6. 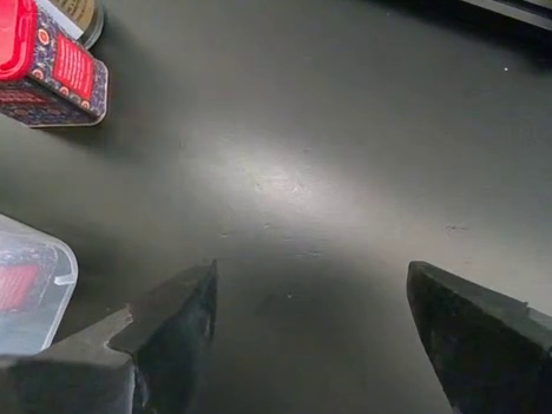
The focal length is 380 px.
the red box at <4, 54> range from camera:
7.5 inches
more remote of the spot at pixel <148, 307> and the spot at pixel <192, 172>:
The spot at pixel <192, 172>
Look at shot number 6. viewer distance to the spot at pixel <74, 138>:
10.6 inches
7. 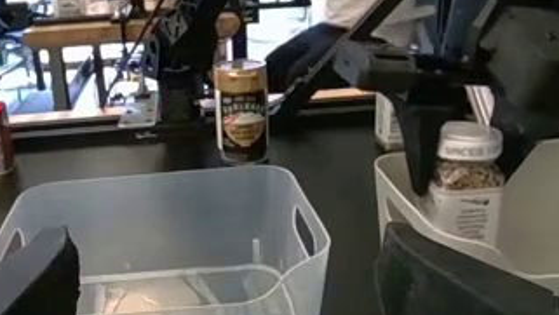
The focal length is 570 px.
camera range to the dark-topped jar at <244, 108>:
25.8 inches
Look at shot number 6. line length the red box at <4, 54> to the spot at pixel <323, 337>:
9.3 inches
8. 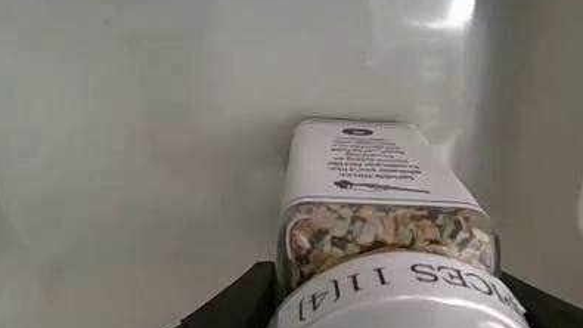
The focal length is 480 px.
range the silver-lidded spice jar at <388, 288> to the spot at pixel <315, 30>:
4.2 inches
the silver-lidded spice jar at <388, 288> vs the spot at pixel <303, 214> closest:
The silver-lidded spice jar at <388, 288>
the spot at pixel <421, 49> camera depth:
6.2 inches
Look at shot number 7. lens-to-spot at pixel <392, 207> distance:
16.8 inches
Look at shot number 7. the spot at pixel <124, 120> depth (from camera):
28.9 inches
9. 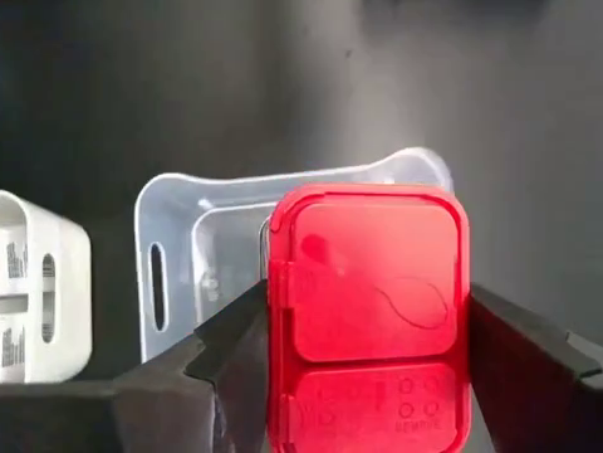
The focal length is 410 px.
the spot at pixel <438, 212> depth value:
3.6 inches
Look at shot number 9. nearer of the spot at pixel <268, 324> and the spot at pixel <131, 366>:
The spot at pixel <268, 324>
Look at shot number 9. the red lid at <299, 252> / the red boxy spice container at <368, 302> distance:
0.7 inches
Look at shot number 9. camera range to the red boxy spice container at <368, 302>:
3.4 inches
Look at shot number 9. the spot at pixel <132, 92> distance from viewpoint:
13.5 inches
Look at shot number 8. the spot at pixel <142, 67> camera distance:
6.3 inches
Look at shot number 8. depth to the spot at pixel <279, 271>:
3.7 inches
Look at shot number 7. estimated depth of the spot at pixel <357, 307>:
16.3 inches
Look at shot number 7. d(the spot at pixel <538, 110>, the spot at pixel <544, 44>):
1.3 inches
